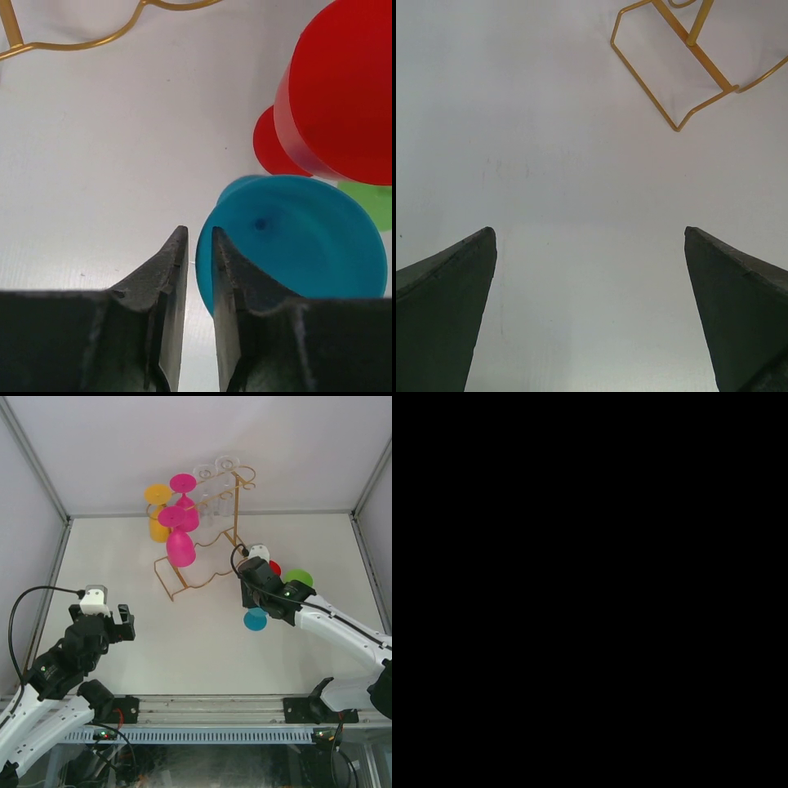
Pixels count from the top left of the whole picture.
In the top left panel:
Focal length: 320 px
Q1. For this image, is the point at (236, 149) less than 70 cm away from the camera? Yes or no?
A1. Yes.

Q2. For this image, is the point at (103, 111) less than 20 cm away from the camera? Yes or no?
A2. No.

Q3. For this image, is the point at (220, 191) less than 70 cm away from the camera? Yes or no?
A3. Yes.

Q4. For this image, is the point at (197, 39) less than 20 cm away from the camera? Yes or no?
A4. No.

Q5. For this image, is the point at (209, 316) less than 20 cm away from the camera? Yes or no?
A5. No.

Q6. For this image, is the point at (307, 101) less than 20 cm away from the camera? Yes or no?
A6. Yes.

